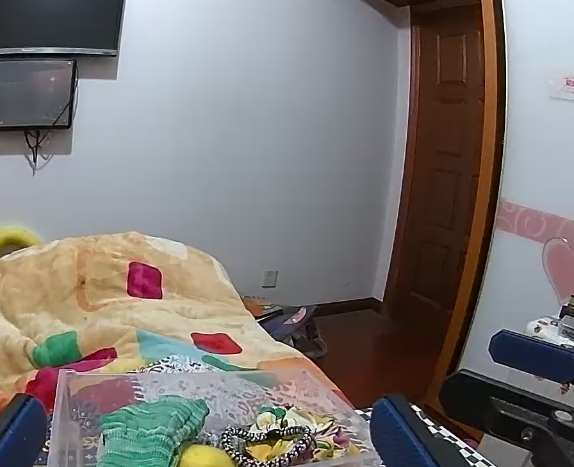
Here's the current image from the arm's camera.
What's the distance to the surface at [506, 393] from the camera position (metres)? approx. 0.112m
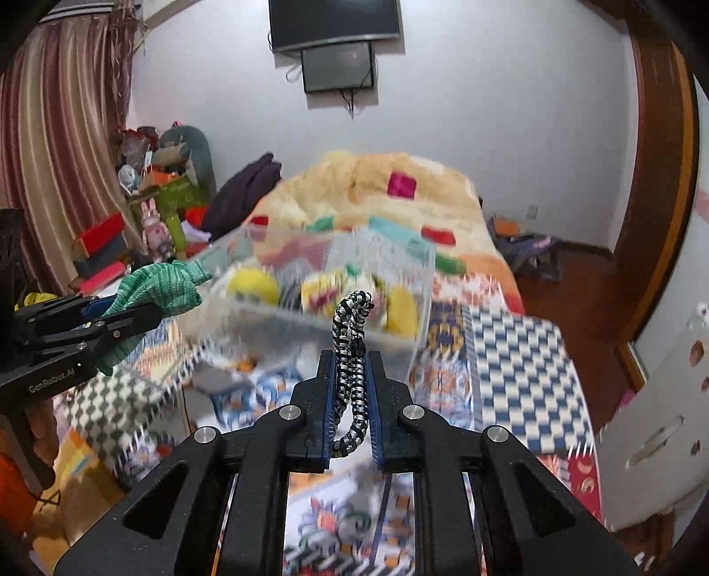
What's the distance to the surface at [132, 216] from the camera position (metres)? approx. 1.369m
